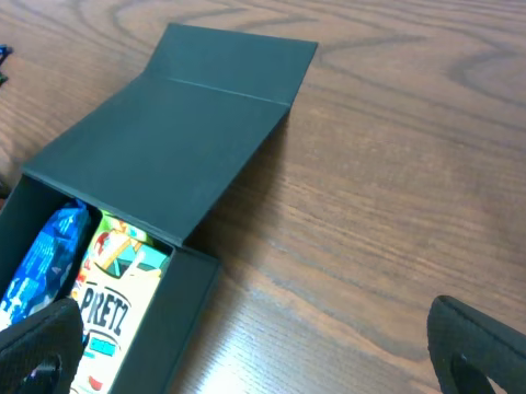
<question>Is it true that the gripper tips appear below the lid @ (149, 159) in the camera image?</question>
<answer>yes</answer>
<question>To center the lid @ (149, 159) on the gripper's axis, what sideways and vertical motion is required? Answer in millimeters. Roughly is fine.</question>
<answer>93 left, 34 down</answer>
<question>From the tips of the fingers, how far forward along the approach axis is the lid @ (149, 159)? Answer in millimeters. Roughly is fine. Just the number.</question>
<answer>236</answer>
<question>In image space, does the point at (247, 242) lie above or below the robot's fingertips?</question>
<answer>above</answer>
